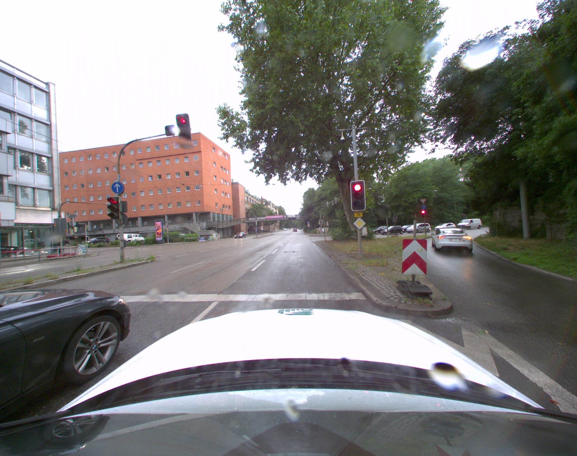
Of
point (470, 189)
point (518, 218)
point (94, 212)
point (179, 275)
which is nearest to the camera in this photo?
point (179, 275)

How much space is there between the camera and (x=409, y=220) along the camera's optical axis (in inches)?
2263

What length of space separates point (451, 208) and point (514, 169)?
6164cm

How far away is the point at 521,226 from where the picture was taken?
17.4 meters

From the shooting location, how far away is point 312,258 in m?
11.0

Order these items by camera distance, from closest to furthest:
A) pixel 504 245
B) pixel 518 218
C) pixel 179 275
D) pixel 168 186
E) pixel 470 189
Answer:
pixel 179 275 < pixel 504 245 < pixel 518 218 < pixel 470 189 < pixel 168 186

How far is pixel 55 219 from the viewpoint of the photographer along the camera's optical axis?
19.0 metres

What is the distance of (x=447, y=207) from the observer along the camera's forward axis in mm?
57770

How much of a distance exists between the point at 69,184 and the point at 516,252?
9378 cm

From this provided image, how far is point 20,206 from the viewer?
20.8 meters

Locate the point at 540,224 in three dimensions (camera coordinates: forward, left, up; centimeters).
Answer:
(1633, -1873, 16)

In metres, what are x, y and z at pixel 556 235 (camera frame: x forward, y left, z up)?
(13.70, -16.75, -0.56)

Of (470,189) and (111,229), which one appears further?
(111,229)

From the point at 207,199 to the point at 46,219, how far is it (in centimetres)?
3668

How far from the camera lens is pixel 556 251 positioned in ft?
32.0

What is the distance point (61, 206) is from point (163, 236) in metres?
20.7

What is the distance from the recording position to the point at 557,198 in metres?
12.7

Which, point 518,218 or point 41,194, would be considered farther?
point 41,194

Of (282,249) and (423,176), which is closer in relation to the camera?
(282,249)

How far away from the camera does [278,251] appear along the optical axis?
577 inches

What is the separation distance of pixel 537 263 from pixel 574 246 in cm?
260

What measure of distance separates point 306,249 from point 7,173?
24.9 metres

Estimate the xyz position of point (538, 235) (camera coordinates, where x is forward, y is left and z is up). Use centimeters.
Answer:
(1549, -1765, -64)
